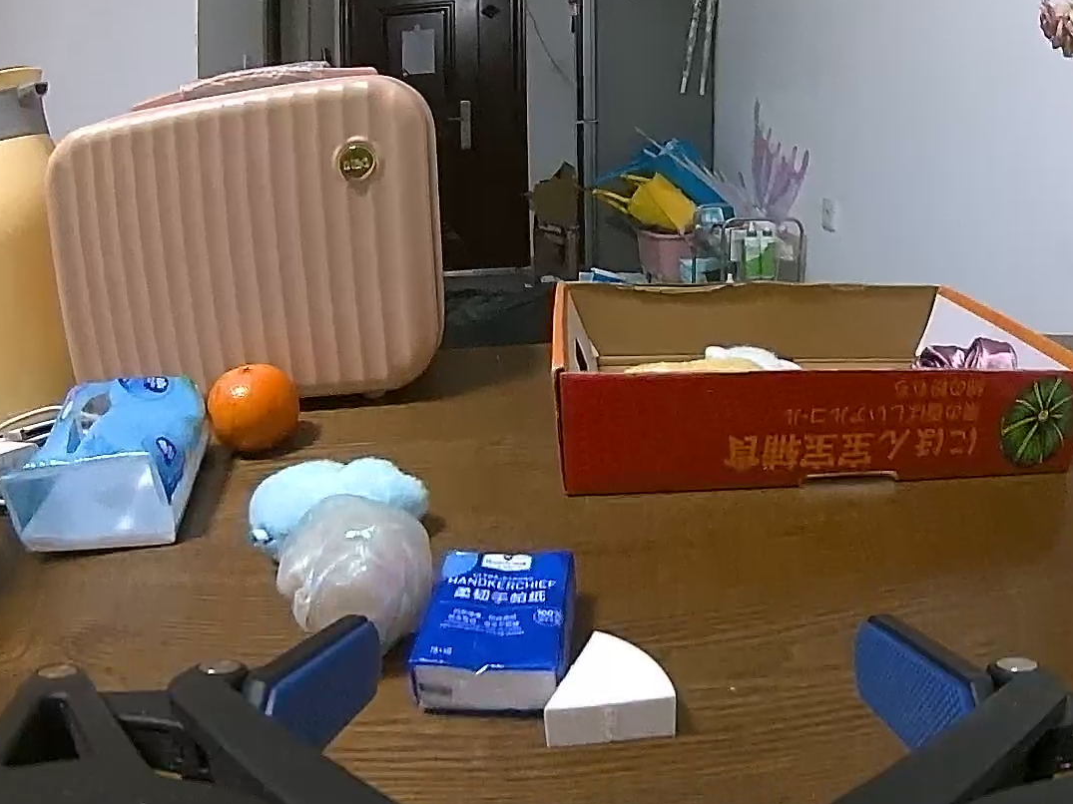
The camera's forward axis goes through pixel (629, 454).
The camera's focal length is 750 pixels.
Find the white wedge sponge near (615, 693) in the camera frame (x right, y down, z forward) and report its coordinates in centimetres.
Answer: [-0.2, 8.3, 23.4]
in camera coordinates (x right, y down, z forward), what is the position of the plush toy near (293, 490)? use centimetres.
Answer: [-15.4, 2.4, 32.9]
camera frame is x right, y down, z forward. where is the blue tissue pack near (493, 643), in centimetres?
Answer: [-4.4, 7.1, 24.8]
